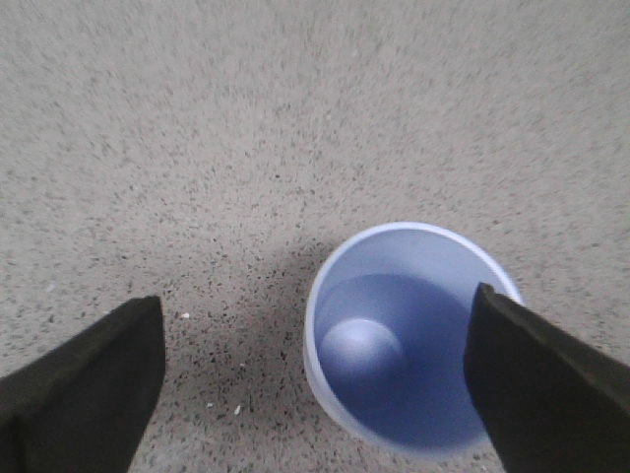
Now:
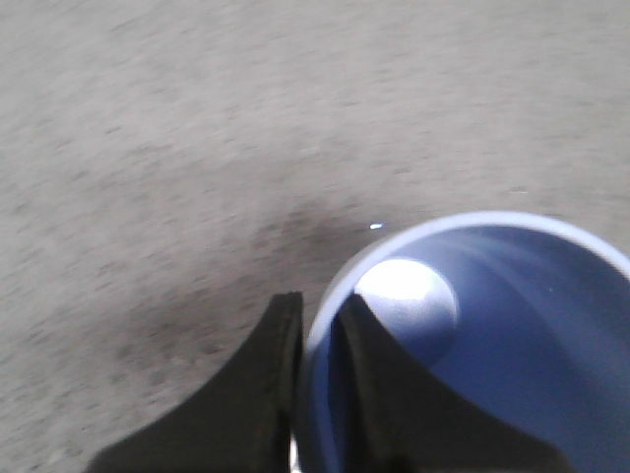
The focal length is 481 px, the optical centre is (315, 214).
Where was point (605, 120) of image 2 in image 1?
out of view
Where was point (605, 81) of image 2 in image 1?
out of view
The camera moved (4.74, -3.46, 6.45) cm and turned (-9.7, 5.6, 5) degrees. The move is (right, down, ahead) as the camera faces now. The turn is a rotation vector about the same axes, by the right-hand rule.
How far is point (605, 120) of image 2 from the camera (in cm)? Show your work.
Match in image 1: out of view, so can't triangulate
Depth ~ 27.9 cm
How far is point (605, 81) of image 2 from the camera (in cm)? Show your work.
Match in image 1: out of view, so can't triangulate
Depth ~ 28.7 cm
